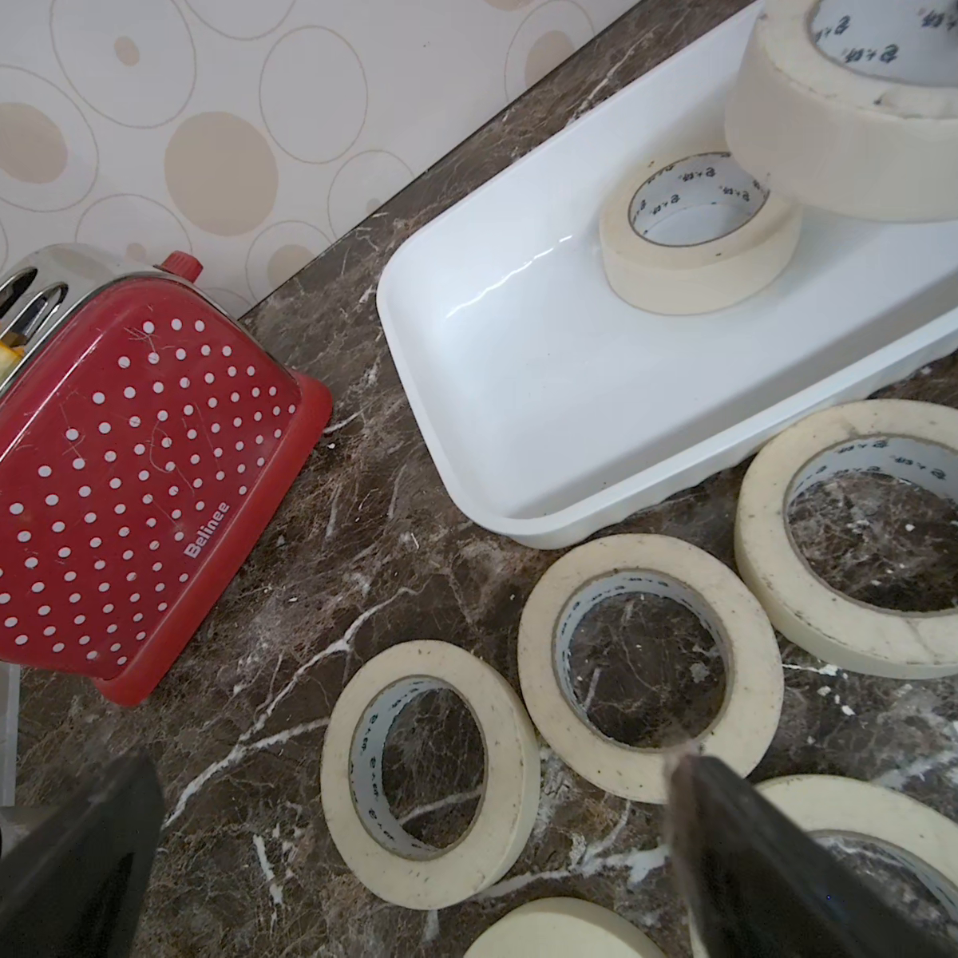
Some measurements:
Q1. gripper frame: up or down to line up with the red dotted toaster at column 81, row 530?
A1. Down.

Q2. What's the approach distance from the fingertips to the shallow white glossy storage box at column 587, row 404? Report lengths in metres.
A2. Around 0.279 metres.

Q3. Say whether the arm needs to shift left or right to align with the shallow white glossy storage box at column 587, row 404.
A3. Right.

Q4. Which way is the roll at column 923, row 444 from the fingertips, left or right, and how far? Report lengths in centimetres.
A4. 23.1 centimetres right.

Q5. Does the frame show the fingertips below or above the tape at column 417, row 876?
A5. Above.

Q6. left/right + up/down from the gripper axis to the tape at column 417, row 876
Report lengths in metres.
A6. 0.001 metres right; 0.187 metres down.

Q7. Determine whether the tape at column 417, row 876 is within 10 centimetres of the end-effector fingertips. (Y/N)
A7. N.

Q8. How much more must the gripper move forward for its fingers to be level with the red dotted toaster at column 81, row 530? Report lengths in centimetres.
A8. Around 21.6 centimetres.

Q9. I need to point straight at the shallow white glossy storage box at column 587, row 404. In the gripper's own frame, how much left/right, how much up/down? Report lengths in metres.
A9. 0.116 metres right; 0.033 metres down.

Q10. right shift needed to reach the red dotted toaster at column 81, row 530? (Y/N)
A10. N.

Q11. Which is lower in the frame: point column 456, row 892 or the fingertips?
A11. Point column 456, row 892.

